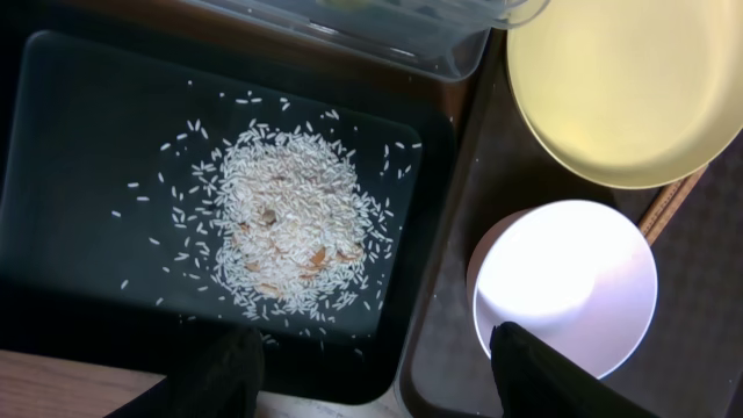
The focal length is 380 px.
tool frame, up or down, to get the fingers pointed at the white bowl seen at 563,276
down

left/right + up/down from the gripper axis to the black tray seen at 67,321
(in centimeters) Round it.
left by 20 cm; down by 10 cm

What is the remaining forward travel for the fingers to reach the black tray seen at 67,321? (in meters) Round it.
0.11 m

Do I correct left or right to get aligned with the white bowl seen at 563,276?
right

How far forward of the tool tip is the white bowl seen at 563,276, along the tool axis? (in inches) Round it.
6 in

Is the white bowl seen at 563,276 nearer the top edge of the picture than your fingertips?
yes

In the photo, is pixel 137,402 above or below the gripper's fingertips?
below

